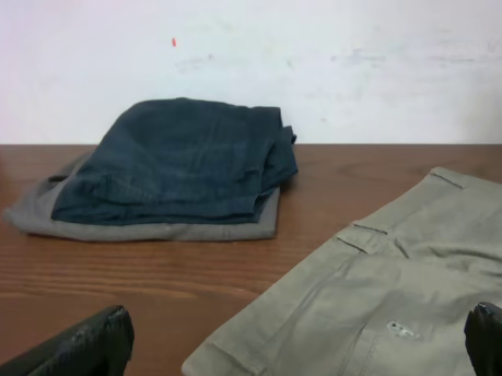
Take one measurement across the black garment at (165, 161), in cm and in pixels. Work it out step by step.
Physical size ≈ 24.6 cm
Edges: (87, 162), (295, 160)
Size in pixels = sqrt((295 - 87)^2 + (162 - 160)^2) = 208 px
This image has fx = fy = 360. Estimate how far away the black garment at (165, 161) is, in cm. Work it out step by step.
Depth = focal length * physical size / size in pixels = 360 * 24.6 / 208 = 42.6 cm
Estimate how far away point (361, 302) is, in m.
0.301
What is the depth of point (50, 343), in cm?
7.0
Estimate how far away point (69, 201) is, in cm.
37.3
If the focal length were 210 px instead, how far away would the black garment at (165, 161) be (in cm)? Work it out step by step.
Depth = focal length * physical size / size in pixels = 210 * 24.6 / 208 = 24.8 cm
